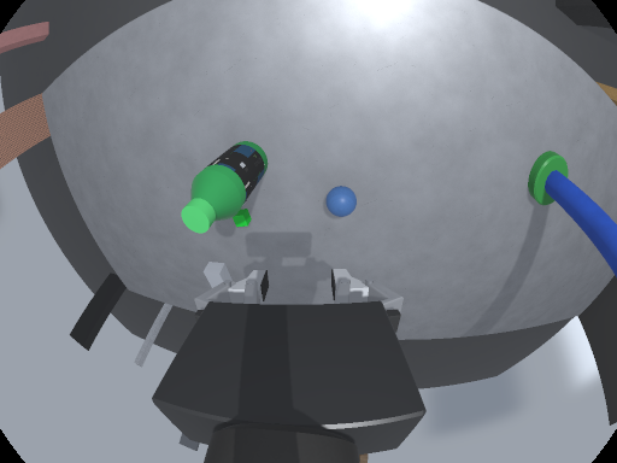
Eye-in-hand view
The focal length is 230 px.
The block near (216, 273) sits 41 cm from the camera.
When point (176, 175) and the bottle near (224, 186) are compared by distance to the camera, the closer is the bottle near (224, 186).
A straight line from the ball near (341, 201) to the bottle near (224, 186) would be 14 cm long.
